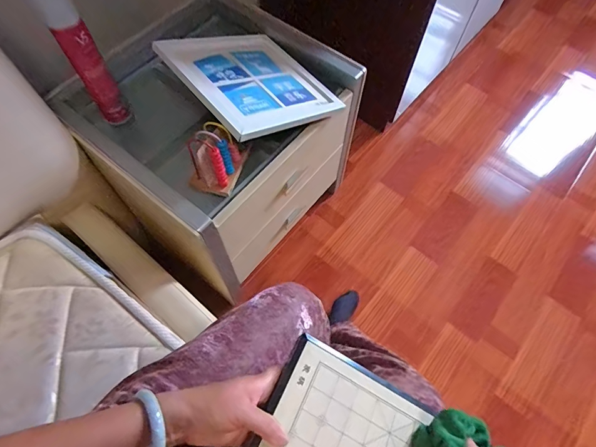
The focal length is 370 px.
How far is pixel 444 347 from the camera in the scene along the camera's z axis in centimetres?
103.2

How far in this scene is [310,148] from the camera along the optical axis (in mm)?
788

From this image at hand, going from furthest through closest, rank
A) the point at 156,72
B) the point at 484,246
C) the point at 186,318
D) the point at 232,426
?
1. the point at 484,246
2. the point at 156,72
3. the point at 186,318
4. the point at 232,426

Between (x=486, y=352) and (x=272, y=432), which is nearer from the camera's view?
(x=272, y=432)

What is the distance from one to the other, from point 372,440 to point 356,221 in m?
0.81

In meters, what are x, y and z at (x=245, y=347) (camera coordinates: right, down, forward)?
(-0.071, 0.165, 0.497)

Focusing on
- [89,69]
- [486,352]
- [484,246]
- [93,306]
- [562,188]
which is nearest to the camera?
[93,306]

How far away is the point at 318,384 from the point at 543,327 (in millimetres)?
906

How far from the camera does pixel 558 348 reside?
1.03 meters

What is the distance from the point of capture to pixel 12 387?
0.53 metres

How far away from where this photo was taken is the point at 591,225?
121.9 centimetres

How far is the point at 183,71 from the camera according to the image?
66.0 cm

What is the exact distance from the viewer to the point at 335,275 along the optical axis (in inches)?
43.67

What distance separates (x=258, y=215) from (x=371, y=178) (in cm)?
57.4

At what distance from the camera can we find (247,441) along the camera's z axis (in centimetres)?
42.7

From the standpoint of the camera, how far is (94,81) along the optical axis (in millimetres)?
670

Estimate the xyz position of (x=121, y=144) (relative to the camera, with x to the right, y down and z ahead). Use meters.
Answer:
(-0.435, -0.194, 0.919)

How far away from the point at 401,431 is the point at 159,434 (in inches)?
10.82

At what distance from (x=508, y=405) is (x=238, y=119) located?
98.3 cm

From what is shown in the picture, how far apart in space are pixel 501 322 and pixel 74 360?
3.400 ft

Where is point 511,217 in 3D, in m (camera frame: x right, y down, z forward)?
(0.701, -0.020, 1.223)

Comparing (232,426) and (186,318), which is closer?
(232,426)

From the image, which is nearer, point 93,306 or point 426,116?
point 93,306
